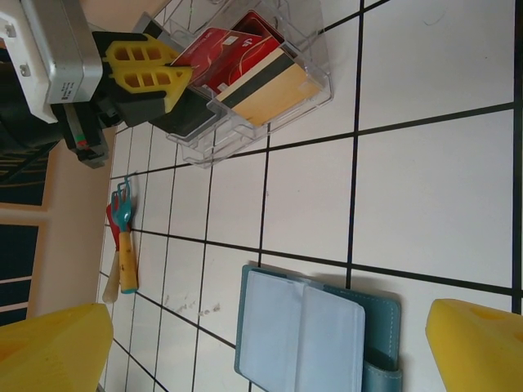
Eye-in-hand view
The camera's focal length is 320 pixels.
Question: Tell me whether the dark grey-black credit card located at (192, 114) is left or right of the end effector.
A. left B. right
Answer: A

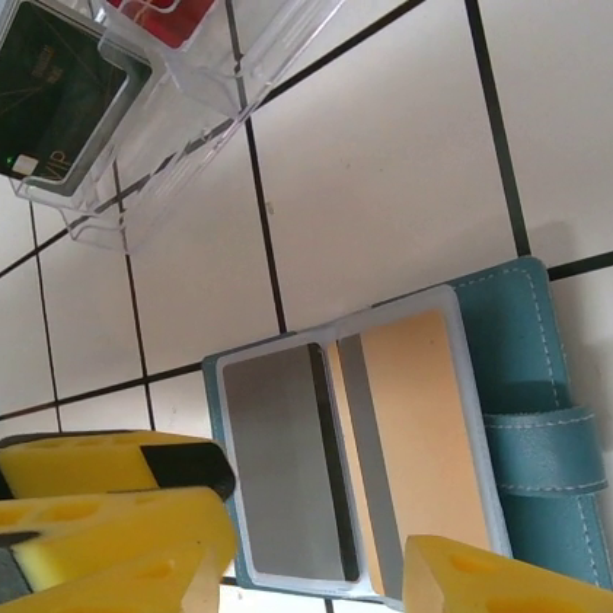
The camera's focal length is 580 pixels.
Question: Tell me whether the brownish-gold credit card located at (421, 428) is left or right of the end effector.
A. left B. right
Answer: B

